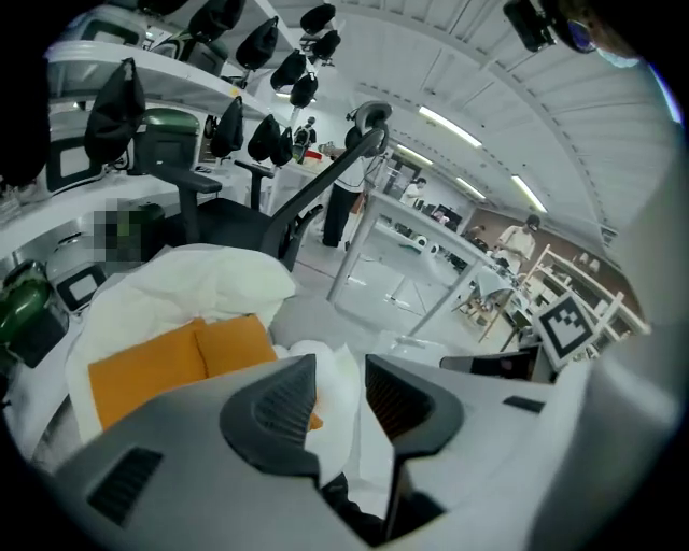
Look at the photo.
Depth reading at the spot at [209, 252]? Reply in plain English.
In this image, the depth of the spot at [209, 252] is roughly 1.3 ft.

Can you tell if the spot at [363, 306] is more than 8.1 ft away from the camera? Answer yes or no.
no

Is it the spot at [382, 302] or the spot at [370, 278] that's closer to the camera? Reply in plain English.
From the camera's viewpoint, the closer of the spot at [382, 302] and the spot at [370, 278] is the spot at [382, 302].

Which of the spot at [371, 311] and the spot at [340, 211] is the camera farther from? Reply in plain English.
Of the spot at [371, 311] and the spot at [340, 211], the more remote from the camera is the spot at [340, 211].

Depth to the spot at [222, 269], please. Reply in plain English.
From the look of it, the spot at [222, 269] is 1.3 ft from the camera.

